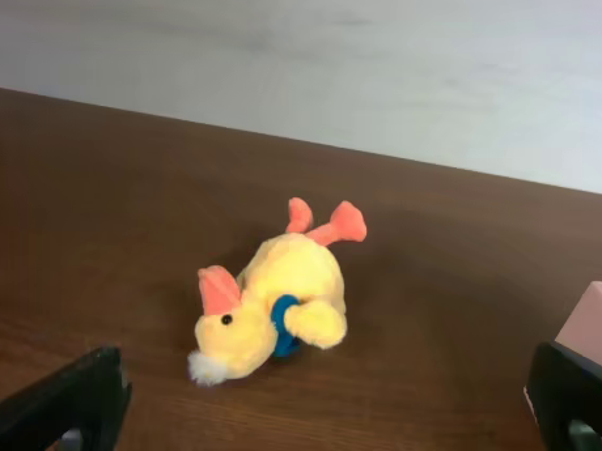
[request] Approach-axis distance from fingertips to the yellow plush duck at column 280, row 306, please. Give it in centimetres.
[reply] 14.4 centimetres or so.
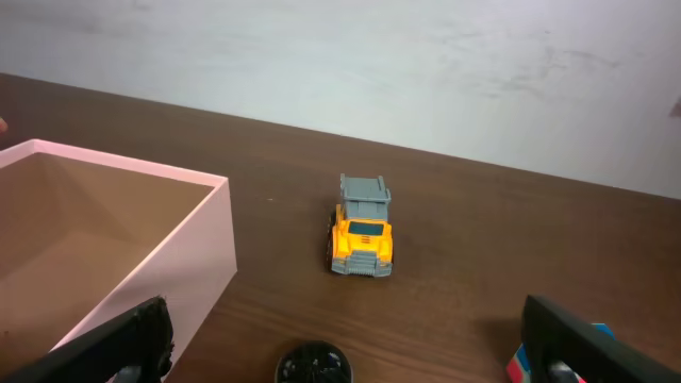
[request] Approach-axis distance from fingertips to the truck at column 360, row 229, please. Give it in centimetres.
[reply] 20.9 centimetres or so.
